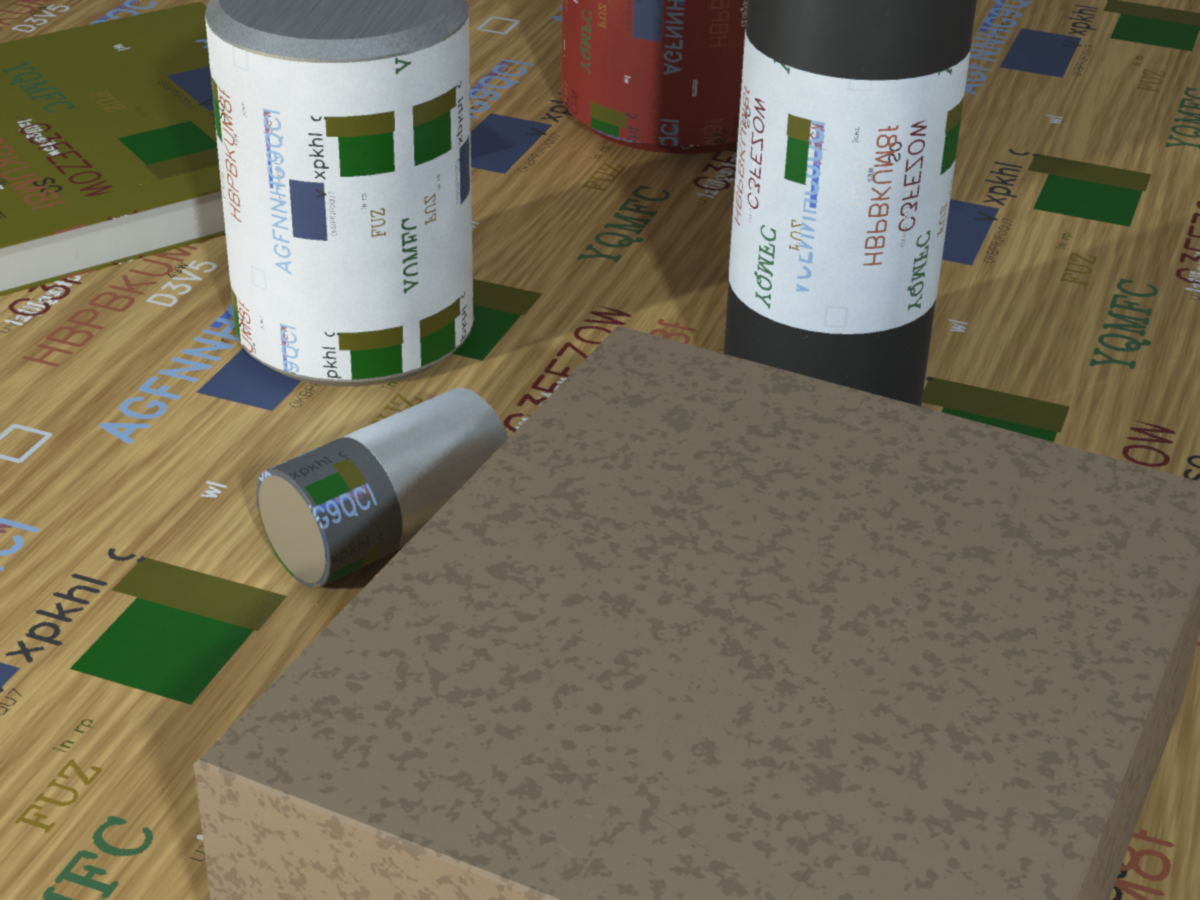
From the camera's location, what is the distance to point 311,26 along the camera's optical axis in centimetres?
53.4

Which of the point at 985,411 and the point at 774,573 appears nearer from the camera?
the point at 774,573

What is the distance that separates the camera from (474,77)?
2.559 feet

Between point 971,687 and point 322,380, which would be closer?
point 971,687

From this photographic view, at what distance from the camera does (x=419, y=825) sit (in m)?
0.350

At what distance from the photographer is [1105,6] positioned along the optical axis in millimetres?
859

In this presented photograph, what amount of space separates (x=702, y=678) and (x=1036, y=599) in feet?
0.247

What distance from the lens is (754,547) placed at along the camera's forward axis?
1.378 ft

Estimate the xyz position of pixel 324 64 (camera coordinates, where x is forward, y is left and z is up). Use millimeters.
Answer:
(527, 74, 103)

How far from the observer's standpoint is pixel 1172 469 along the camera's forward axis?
0.562 metres

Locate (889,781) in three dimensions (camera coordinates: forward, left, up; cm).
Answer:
(36.2, -5.3, -6.1)

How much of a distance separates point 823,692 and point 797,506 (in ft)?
0.203

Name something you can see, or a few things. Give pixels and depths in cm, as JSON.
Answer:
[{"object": "battery", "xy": [374, 485], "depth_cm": 49.8}]

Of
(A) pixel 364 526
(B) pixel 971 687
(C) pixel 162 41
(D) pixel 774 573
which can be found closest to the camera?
(B) pixel 971 687

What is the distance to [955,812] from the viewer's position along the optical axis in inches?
13.99

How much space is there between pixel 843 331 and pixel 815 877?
0.753ft

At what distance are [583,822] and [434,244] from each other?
0.845ft

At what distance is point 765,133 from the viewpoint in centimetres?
52.3
